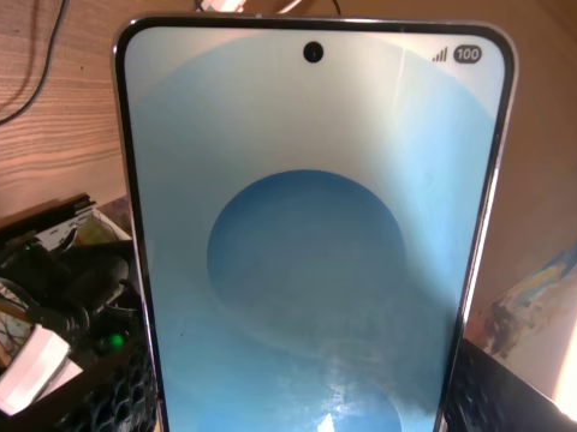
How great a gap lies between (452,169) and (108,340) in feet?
1.611

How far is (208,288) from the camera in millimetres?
86

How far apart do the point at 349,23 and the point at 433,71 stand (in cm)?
1.7

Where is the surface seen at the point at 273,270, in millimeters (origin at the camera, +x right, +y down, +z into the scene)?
(-3, 12, 83)

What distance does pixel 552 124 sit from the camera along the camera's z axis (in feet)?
2.544

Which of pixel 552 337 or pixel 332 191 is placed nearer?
pixel 332 191

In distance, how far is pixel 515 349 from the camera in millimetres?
2460

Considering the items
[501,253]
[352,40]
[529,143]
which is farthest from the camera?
[501,253]

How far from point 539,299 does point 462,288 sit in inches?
112.23

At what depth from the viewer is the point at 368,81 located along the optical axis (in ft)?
0.225

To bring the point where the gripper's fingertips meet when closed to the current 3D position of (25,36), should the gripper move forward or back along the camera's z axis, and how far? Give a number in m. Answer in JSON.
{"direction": "forward", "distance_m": 0.201}

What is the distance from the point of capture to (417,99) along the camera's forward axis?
2.72 inches

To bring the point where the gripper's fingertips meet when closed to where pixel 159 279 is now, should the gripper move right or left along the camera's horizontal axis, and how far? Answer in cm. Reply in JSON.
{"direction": "left", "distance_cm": 3.1}

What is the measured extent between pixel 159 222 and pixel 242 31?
4.0 cm

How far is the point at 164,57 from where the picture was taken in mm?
70

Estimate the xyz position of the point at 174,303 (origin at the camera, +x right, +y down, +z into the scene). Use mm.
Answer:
(-25, 19, 88)

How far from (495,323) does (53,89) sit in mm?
2887

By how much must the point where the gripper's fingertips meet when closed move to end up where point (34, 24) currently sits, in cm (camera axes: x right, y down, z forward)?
(-19.1, -17.7, 19.9)

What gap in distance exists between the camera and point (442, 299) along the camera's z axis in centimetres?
8.3

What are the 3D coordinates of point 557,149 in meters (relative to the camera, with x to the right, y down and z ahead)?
(0.563, -0.140, 0.789)

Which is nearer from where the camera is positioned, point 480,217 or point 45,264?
point 480,217

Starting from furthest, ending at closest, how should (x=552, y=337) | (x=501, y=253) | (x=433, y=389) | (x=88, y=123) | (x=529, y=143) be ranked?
(x=552, y=337)
(x=501, y=253)
(x=529, y=143)
(x=88, y=123)
(x=433, y=389)

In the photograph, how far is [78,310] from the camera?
46.4cm

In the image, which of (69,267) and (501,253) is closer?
(69,267)

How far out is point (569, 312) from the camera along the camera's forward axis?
2.127 meters

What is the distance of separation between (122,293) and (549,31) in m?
0.877

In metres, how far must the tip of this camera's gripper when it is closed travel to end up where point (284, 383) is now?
0.007
